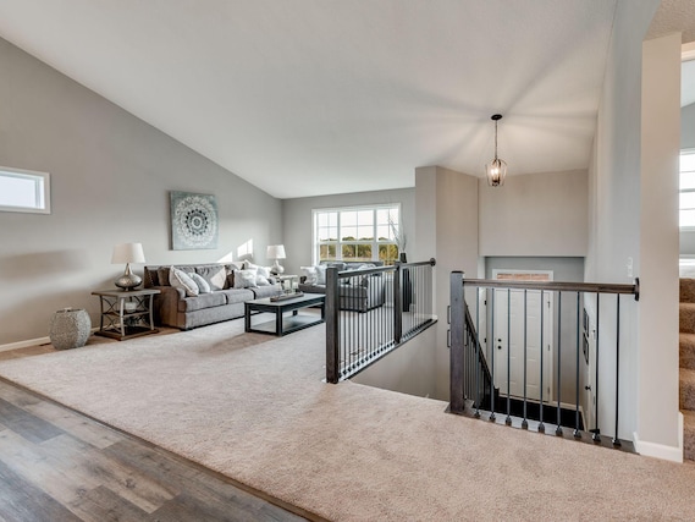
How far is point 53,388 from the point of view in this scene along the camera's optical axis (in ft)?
10.3

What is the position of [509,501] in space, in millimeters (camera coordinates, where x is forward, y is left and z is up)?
(1704, -739, -1097)

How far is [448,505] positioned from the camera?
1.68m

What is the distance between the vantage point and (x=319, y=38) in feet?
11.7

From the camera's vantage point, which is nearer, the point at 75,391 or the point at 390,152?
the point at 75,391

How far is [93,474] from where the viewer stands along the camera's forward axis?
1946mm

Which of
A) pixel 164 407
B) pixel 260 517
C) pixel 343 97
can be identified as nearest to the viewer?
pixel 260 517

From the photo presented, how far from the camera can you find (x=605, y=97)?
138 inches

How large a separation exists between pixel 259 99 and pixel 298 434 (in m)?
4.03

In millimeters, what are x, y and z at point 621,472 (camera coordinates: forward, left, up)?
(1898, -1378, -1066)

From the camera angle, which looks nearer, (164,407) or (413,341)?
(164,407)

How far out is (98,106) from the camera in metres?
5.24

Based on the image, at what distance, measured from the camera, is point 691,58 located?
216 cm

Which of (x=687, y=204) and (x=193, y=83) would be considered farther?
(x=687, y=204)

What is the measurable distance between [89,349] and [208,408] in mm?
2643

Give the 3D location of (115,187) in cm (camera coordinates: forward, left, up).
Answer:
(547, 349, 110)

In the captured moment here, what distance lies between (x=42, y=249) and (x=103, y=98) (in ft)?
7.64

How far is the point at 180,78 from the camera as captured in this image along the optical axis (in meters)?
4.56

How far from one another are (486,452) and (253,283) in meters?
5.16

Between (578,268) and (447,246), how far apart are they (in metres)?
2.34

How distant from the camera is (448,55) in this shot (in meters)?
3.48

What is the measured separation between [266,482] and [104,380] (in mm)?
2327

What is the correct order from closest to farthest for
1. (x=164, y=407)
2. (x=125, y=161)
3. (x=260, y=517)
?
(x=260, y=517), (x=164, y=407), (x=125, y=161)
